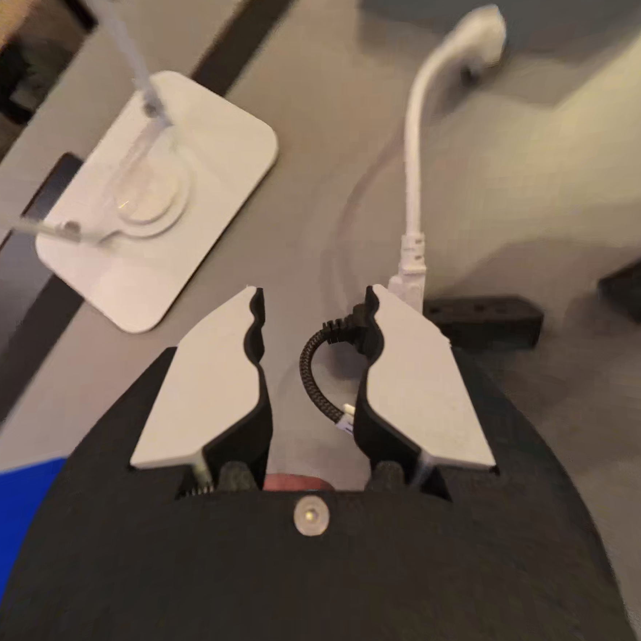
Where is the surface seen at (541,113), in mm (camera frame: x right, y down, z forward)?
(175, -165, 233)

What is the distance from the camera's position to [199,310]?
0.838ft

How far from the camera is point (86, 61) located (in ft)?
0.974

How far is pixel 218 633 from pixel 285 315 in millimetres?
212

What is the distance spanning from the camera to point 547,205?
0.226 m

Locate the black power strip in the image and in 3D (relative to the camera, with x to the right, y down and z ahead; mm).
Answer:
(486,322), at (105, 1, 189)

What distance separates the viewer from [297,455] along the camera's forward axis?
235 mm

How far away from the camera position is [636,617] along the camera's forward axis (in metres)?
0.198

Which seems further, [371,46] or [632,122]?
[371,46]

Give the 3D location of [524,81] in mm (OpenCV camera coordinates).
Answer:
(165, -195, 237)

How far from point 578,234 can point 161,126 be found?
14.36 inches

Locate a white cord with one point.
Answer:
[414,190]

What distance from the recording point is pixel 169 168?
26.1 cm

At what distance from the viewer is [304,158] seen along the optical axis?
10.07 inches

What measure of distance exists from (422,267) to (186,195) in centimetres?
21.5

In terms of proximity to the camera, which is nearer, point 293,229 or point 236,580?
point 236,580

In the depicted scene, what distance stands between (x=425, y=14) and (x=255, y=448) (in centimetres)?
37.0

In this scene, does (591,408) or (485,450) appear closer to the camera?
(485,450)

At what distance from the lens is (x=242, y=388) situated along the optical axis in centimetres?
7.6
